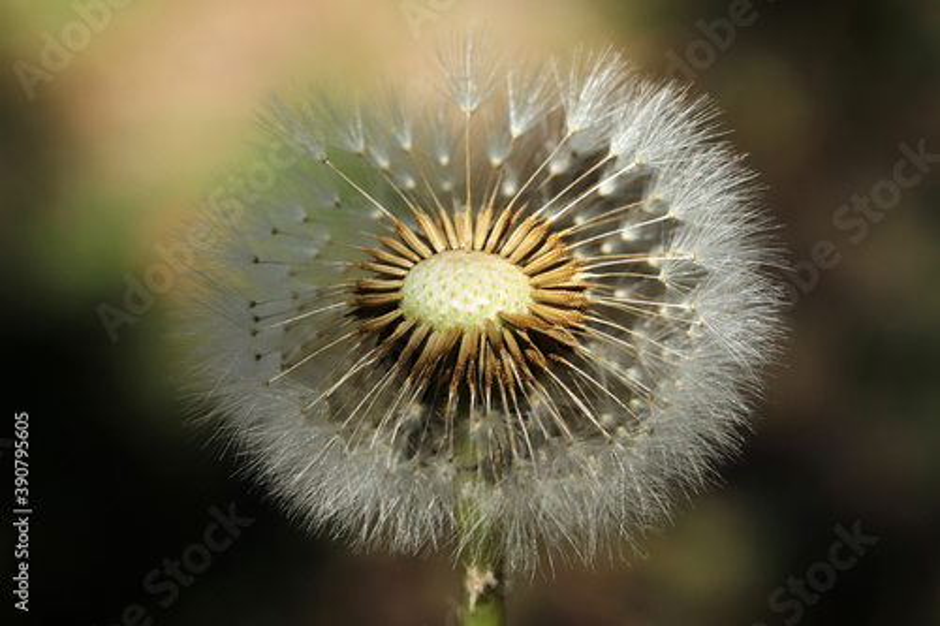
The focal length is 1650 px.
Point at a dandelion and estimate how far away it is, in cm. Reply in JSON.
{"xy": [491, 311], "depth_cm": 12.4}
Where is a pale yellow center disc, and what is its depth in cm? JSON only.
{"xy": [465, 290], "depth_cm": 12.4}
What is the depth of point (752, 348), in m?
0.131
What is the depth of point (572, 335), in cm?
12.8
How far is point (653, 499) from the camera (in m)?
0.131
